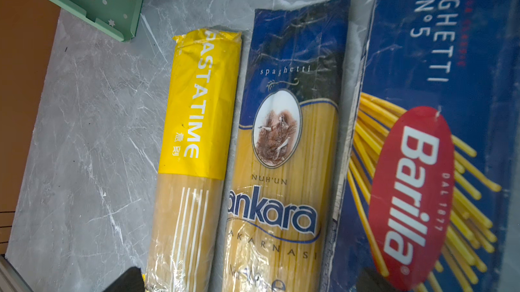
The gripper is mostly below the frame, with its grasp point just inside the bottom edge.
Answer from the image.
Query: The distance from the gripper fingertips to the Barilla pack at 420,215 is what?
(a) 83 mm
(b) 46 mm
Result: a
